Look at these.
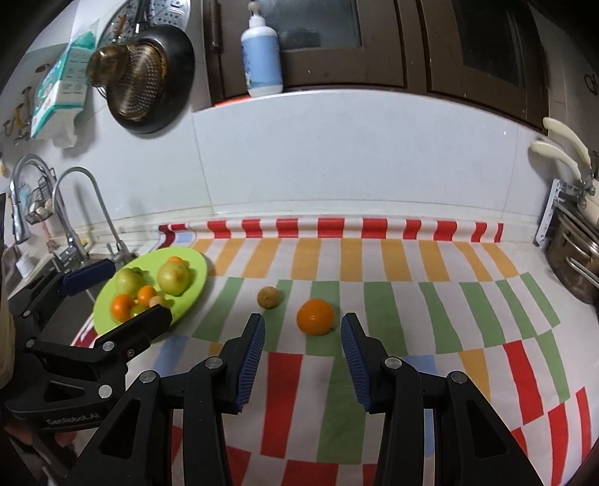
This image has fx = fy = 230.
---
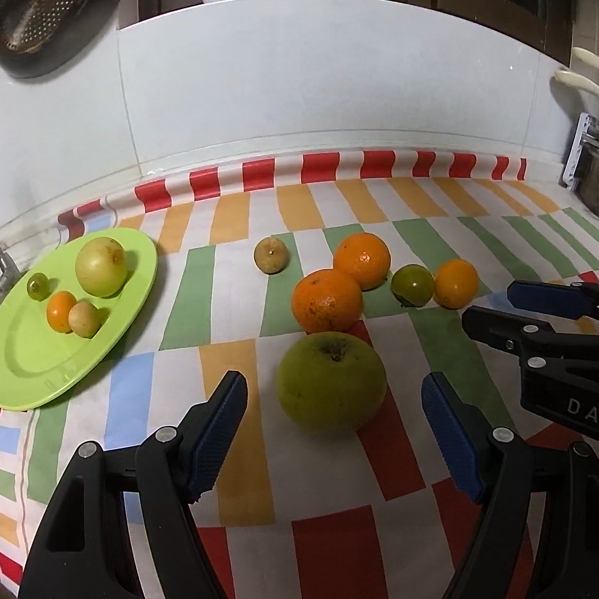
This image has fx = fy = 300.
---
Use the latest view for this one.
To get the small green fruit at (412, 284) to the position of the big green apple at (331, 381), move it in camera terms 52 mm left, 42 mm down and 74 mm back.
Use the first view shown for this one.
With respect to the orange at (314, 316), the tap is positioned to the left in the frame.
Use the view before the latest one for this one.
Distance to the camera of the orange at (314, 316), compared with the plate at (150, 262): closer.
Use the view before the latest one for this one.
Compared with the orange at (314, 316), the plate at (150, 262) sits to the left in the photo.
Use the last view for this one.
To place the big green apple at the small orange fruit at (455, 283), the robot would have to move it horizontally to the right in the image.
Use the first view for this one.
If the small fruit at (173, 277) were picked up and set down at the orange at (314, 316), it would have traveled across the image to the right.
